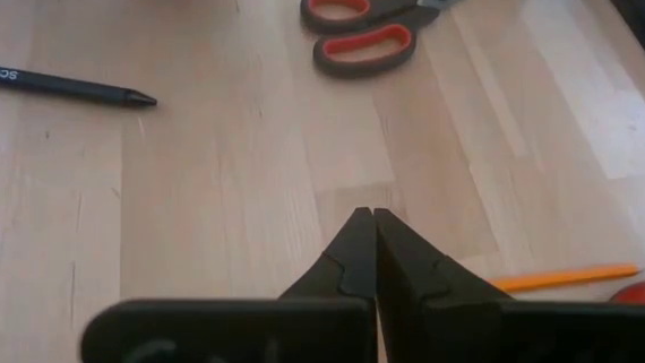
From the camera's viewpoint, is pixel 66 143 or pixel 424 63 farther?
pixel 424 63

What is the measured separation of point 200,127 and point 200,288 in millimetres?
85

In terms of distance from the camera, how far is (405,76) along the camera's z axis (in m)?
0.24

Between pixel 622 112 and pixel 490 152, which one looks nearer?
pixel 490 152

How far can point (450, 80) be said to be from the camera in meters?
0.24

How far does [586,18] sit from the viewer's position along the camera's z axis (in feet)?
0.95

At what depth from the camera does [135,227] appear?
174 mm

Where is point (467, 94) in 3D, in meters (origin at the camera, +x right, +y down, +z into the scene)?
(0.097, -0.058, 0.238)

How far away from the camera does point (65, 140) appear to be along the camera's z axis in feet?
0.61

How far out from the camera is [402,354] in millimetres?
73

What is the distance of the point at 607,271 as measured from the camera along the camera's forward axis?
0.20m

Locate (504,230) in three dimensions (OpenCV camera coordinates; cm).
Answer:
(10.2, 2.7, 20.3)

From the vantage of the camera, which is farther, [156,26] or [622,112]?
[622,112]

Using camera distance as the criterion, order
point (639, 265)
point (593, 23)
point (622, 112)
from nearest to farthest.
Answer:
point (639, 265), point (622, 112), point (593, 23)

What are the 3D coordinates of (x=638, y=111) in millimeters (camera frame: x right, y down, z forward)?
(233, -52, 258)

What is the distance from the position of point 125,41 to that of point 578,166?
29.1cm

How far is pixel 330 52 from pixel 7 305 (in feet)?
0.67

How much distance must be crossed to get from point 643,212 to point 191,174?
0.27 m

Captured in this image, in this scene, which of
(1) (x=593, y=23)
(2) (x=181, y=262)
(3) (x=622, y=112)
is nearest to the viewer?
(2) (x=181, y=262)

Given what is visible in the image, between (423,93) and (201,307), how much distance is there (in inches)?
8.76

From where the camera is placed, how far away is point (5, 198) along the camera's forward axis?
0.17m

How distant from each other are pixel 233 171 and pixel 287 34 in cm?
10.2

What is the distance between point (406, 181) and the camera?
0.21 metres
